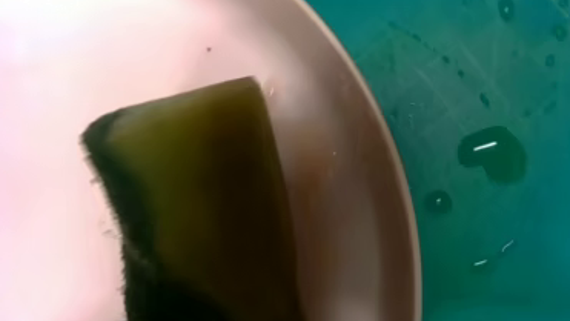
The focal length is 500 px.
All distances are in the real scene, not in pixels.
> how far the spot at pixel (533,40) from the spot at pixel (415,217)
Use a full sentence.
distance from the spot at pixel (533,40) to the spot at pixel (415,217) is roughly 5.4 cm
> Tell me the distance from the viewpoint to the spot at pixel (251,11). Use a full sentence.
Seen from the camera, the spot at pixel (251,11) lies at a depth of 12.9 cm.
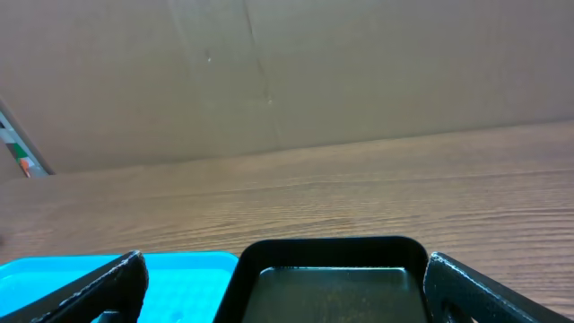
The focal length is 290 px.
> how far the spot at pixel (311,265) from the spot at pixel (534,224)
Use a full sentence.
distance from the spot at pixel (311,265) to the spot at pixel (534,224) is roughly 26.3 cm
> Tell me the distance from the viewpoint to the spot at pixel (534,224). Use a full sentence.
Seen from the camera, the spot at pixel (534,224) lies at a depth of 33.3 cm.
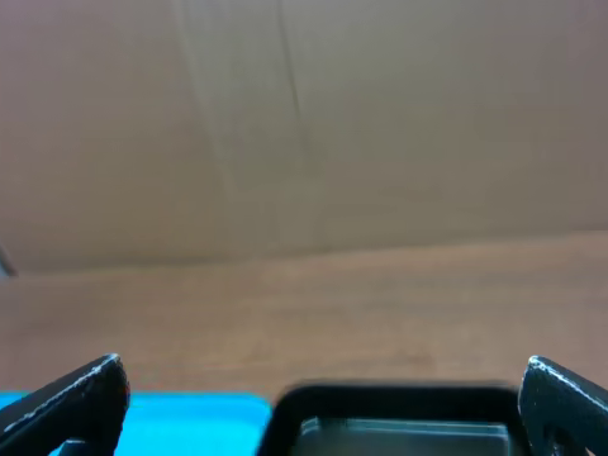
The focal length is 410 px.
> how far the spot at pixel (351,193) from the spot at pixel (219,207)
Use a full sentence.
distance from the spot at pixel (351,193) to the spot at pixel (219,207) is roughly 22.7 cm
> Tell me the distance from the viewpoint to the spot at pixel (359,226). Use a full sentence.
Seen from the camera, the spot at pixel (359,226) lies at a depth of 65.2 cm.
